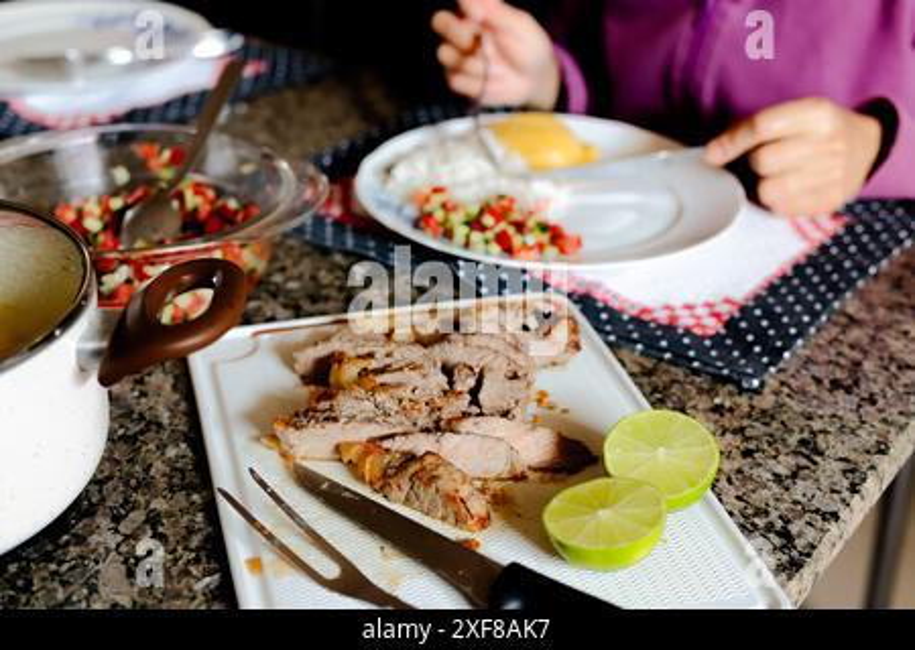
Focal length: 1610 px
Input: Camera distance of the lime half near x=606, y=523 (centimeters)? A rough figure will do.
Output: 74 cm
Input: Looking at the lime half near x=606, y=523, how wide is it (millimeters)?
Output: 55 mm
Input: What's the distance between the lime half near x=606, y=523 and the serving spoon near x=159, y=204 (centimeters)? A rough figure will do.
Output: 38 cm
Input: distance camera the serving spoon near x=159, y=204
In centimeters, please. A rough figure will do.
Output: 98 cm
